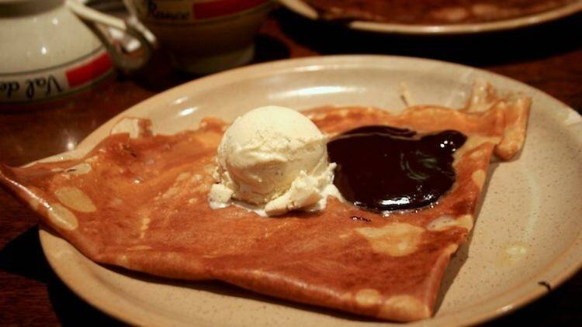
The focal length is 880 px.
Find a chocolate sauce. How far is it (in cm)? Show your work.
Pixel: (394, 166)
Edges: (337, 167), (452, 164)
Apparent span = √((452 - 337)² + (167 - 164)²) = 115 px
True span ≈ 5.2 cm
Depth = focal length × true span / apparent span = 880 × 5.2 / 115 = 39.8 cm
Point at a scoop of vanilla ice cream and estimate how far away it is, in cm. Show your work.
Pixel: (274, 162)
Edges: (216, 160), (334, 165)
Apparent span = √((334 - 216)² + (165 - 160)²) = 118 px
True span ≈ 5.3 cm
Depth = focal length × true span / apparent span = 880 × 5.3 / 118 = 39.5 cm
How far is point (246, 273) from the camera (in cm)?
34.8
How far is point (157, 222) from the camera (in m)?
0.389
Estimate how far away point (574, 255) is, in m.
0.337
